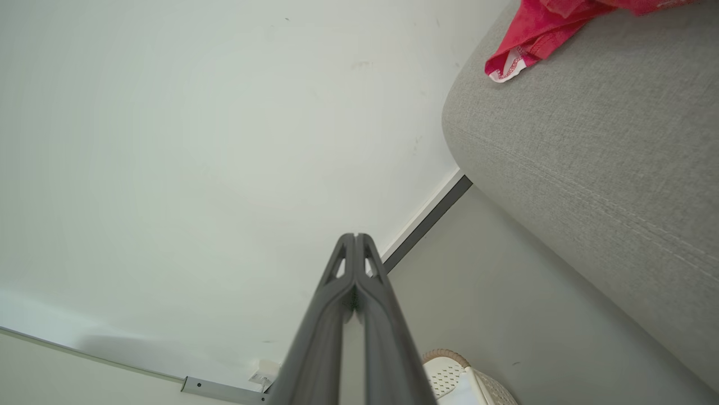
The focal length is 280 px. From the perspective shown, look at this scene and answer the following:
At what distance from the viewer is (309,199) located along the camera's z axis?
0.725 metres

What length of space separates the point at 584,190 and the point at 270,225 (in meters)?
0.687

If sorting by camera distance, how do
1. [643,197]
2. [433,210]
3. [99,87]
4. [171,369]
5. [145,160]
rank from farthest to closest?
[171,369], [433,210], [145,160], [99,87], [643,197]

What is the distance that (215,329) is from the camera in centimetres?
93.3

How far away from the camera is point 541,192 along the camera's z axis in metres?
0.236

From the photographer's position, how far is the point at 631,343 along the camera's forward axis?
0.356m

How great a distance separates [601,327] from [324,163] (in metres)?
0.615

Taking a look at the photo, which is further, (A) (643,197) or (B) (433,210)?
(B) (433,210)

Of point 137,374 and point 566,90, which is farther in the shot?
point 137,374

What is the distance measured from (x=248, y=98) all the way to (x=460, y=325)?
67.4cm

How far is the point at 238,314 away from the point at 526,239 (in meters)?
0.866

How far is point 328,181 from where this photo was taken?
0.706 meters

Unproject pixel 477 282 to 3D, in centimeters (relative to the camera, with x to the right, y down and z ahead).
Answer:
(27.2, 13.5, 61.5)

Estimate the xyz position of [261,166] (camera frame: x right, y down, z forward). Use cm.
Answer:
(-23.1, -13.6, 66.4)

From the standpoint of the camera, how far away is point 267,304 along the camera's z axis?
0.901 m

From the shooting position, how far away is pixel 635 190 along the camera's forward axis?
160 mm

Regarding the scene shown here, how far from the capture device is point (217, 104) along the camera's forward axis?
22.90 inches

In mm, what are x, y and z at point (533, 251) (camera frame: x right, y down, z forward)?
(352, 57, 537)

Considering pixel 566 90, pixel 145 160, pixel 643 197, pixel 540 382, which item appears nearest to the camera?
pixel 643 197

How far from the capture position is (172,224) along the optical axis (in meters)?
0.712

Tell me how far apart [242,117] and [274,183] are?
6.51 inches

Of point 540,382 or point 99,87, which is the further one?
point 99,87

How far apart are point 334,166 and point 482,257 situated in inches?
16.40
